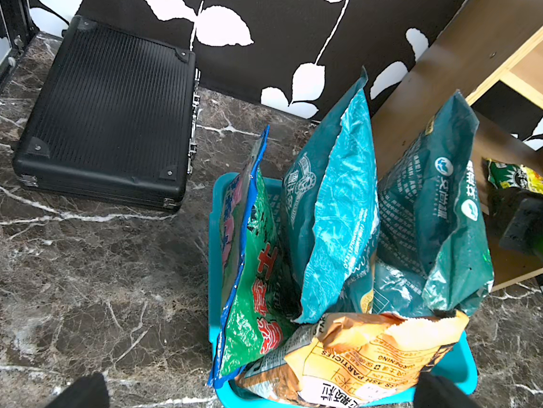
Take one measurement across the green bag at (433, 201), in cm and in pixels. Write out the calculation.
Actual span ~ 18.3 cm
Edge pixels: (433, 119), (433, 313)
Span in pixels = 313 - 119 = 194 px
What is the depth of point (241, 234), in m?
0.26
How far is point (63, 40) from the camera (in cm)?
47.3
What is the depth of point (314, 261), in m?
0.23
